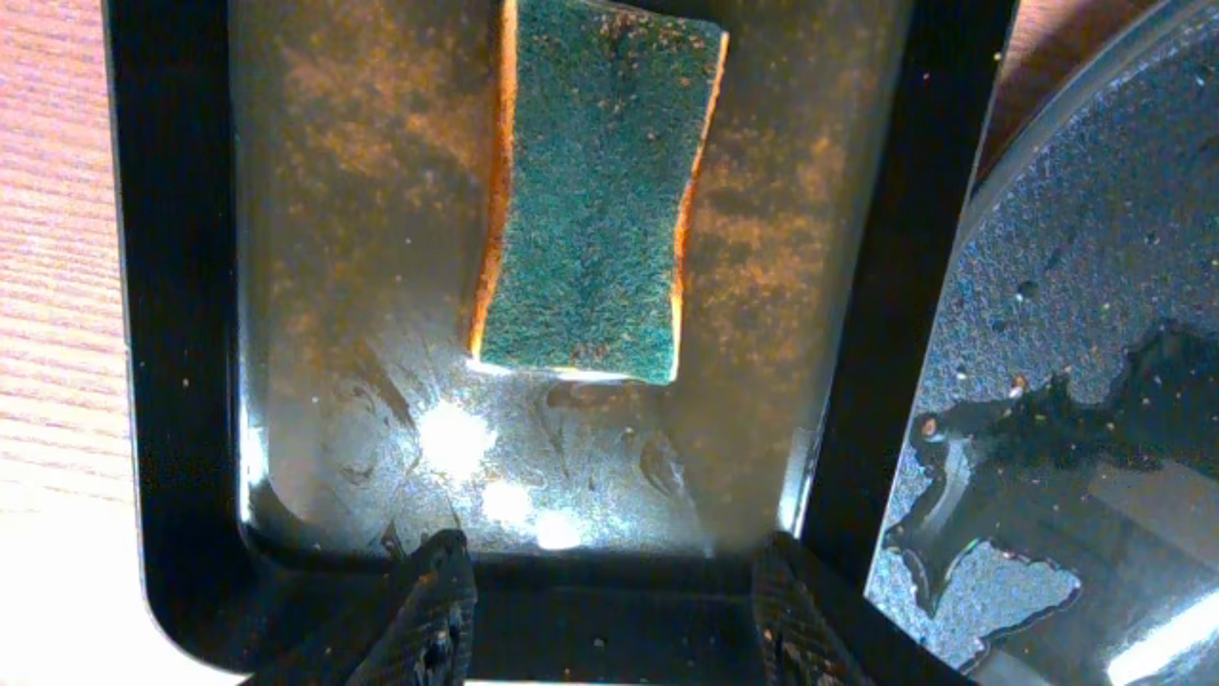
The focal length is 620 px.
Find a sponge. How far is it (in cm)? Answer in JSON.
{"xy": [600, 191], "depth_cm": 14.8}
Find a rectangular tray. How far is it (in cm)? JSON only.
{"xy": [181, 382], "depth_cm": 15.4}
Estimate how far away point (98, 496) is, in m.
0.185
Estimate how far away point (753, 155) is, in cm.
17.5
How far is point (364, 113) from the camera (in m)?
0.162
